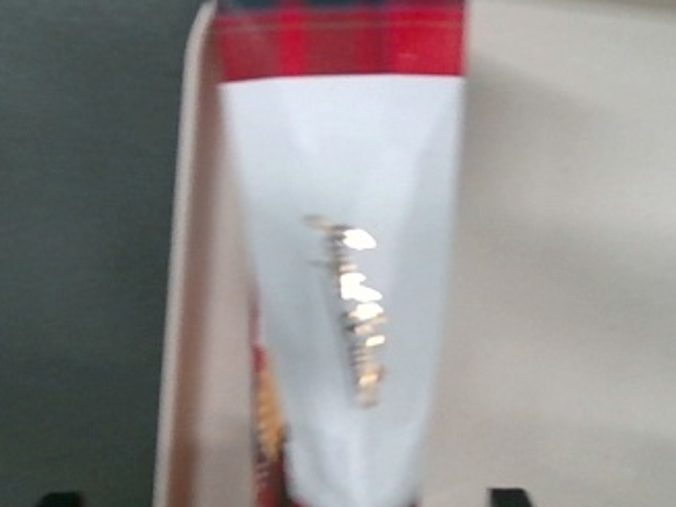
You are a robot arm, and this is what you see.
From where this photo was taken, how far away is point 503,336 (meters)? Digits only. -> 0.242
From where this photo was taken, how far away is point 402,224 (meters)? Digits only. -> 0.126
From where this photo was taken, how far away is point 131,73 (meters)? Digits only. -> 0.228
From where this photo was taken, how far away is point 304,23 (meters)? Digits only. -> 0.125
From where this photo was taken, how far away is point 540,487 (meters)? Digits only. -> 0.250
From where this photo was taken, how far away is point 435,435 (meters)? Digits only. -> 0.247
